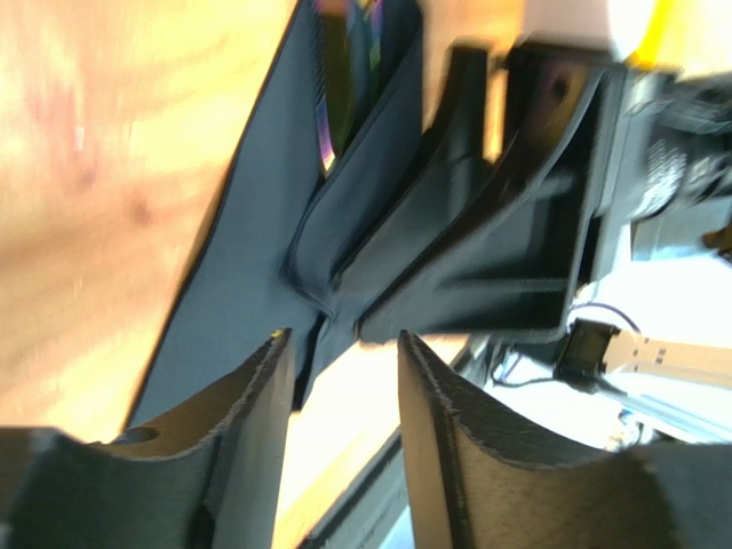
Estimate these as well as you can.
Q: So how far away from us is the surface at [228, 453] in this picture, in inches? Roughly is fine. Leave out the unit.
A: 3
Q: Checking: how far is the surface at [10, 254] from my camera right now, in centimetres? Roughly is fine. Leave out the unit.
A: 11
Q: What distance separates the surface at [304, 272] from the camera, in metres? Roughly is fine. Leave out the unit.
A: 0.21
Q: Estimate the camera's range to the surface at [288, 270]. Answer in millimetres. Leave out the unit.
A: 205
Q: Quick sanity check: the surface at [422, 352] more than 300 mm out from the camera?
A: No
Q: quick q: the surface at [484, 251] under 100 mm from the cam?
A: No
